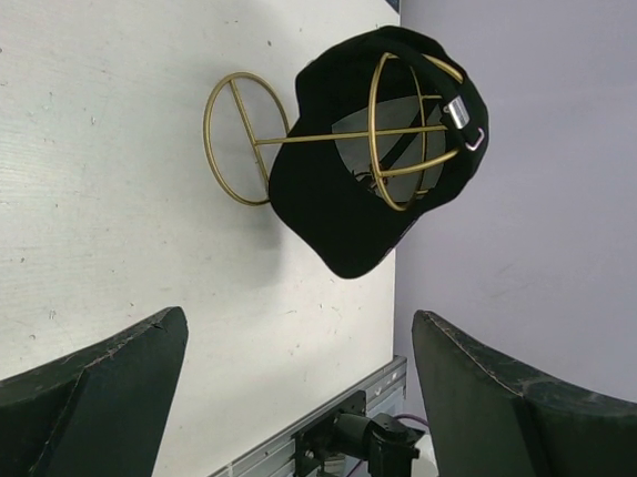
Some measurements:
Operator: Compute the lateral displacement of the metal buckle at (456, 109) from the center of the fingertips. No need to be exact. Reply in plain English.
Robot: 112 mm to the right.
Operator: How far is the black cap at (339, 211) displaced sideways from the gripper fingers? No need to be exact. Reply in plain English.
Robot: Best guess: 31 mm to the right.
Operator: Estimate how much forward motion is left before the fingertips draw level with the metal buckle at (456, 109). No need to be exact. Reply in plain English.
Robot: 222 mm forward.
